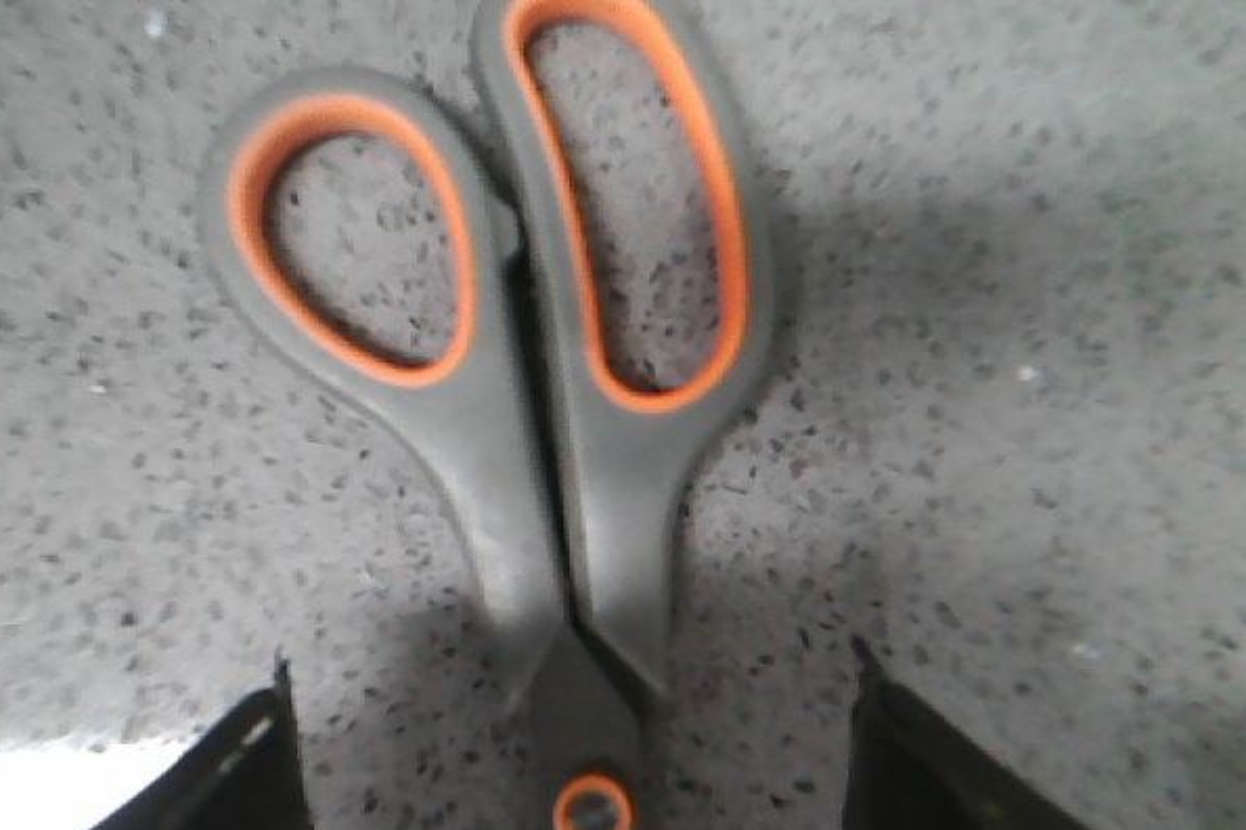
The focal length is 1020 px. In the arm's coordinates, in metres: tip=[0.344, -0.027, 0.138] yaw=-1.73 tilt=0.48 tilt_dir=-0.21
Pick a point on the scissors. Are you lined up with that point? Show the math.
Scissors: pixel (572, 575)
Going straight down, the gripper lands at: (583, 730)
Error right in the picture ≈ -0.001 m
Error up in the picture ≈ 0.021 m
Picture right, in the arm's axes = (cos(yaw), sin(yaw)) = (cos(-1.73), sin(-1.73)) = (-0.159, -0.987)
Picture up, in the arm's axes = (-sin(yaw), cos(yaw)) = (0.987, -0.159)
Move = error right * picture right + error up * picture up = -0.001 * (-0.159, -0.987) + 0.021 * (0.987, -0.159) = (0.021, -0.002) m
Goal = tip + move = (0.344, -0.027) + (0.021, -0.002) = (0.365, -0.029) m
Distance to move = sqrt(0.021^2 + (-0.002)^2) = 0.021 m
Lined up (within 0.02 m)? 0.021 >= 0.02, so no
